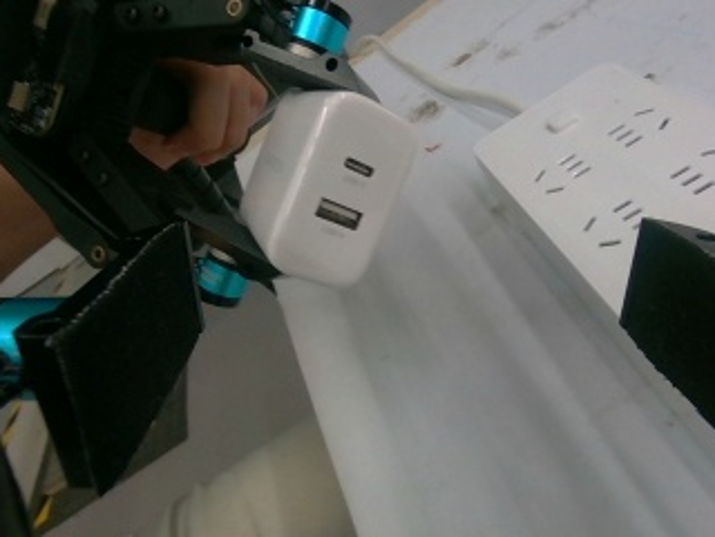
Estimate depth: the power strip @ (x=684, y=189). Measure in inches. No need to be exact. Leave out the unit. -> 7
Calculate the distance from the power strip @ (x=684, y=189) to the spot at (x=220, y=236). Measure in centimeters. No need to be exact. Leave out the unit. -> 17
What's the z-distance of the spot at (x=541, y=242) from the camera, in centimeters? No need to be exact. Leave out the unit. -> 22
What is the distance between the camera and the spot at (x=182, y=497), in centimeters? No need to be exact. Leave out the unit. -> 42
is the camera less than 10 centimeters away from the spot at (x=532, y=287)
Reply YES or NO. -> NO
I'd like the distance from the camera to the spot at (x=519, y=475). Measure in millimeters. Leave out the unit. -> 179
